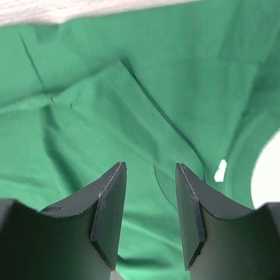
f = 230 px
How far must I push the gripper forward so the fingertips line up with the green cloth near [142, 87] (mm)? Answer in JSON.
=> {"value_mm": 127}
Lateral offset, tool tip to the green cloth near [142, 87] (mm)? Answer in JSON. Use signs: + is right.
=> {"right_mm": -11}
